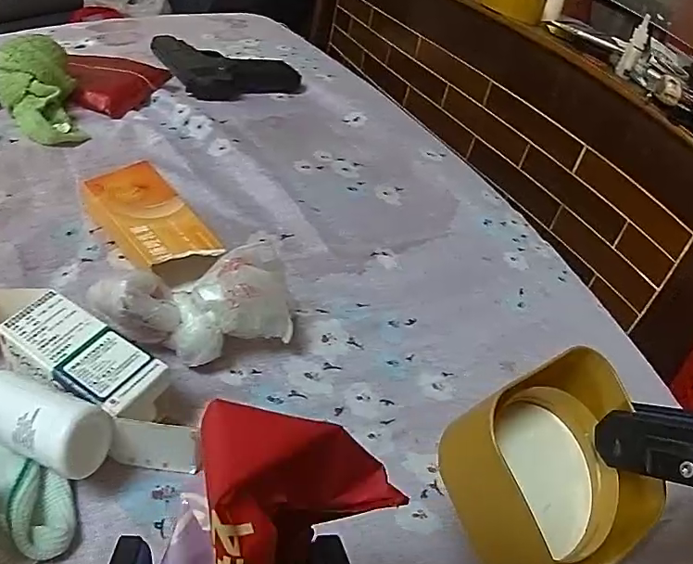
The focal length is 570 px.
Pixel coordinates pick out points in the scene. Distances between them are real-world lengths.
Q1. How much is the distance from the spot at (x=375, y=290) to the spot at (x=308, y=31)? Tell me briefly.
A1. 128.1cm

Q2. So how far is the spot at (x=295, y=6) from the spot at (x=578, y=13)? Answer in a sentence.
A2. I get 73.8cm.

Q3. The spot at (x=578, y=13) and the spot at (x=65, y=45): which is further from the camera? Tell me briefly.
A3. Looks like the spot at (x=578, y=13).

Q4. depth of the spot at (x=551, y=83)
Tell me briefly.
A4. Depth: 79.6cm.

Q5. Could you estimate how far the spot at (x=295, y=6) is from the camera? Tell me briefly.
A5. Estimated at 136.3cm.

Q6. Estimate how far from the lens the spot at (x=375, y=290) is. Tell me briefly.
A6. Around 34.5cm.

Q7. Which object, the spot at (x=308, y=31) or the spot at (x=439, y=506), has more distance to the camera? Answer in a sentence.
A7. It's the spot at (x=308, y=31).

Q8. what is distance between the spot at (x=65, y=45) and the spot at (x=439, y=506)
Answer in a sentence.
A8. It comes to 61.8cm.

